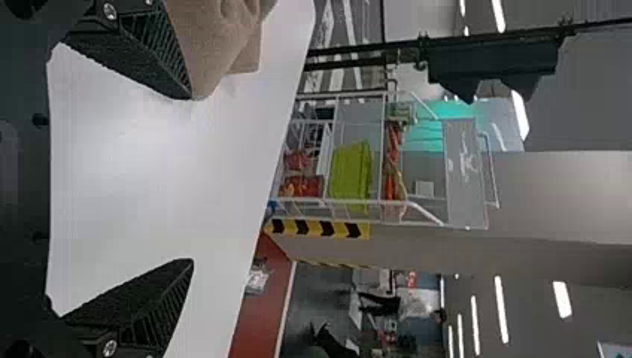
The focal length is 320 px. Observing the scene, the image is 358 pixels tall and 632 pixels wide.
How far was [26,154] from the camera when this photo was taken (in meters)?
0.089

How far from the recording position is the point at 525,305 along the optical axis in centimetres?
456.6

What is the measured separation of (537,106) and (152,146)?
538.2 centimetres

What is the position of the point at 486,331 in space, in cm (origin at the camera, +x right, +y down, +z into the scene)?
(336.6, 313.2, 651.6)

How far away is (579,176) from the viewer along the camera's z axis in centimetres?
211.1

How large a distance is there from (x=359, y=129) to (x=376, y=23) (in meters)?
5.694

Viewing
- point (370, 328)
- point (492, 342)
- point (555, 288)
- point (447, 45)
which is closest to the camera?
point (447, 45)

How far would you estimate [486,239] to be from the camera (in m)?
2.048

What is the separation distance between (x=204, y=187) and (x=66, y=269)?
18.3cm

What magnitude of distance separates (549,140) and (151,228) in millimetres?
5075

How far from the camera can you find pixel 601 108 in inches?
140.73

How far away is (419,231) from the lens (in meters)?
2.196

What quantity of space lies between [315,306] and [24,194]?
4.198 m

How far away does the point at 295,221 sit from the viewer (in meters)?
2.406

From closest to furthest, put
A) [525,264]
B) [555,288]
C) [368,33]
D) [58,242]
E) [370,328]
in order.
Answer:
1. [58,242]
2. [525,264]
3. [555,288]
4. [368,33]
5. [370,328]

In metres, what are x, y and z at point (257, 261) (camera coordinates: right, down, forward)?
(-0.425, 0.561, 2.158)

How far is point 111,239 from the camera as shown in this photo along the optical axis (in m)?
0.279

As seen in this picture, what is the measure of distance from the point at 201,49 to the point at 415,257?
245.5 cm

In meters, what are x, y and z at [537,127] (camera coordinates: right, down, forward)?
(3.003, -0.695, 4.454)

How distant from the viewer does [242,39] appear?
329 mm

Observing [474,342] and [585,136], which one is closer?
[585,136]

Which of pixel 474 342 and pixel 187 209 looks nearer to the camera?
pixel 187 209

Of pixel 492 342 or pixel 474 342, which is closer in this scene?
pixel 492 342
